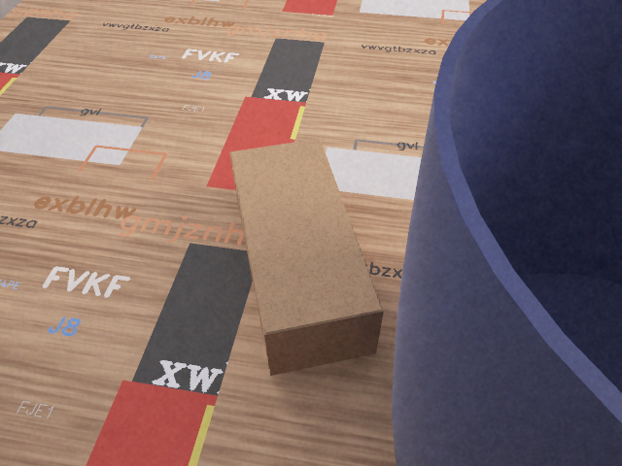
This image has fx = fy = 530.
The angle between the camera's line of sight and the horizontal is 49°.
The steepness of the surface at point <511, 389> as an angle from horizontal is 90°.
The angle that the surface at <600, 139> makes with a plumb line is 3°.
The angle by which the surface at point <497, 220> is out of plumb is 4°.
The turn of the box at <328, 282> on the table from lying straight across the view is 77°.
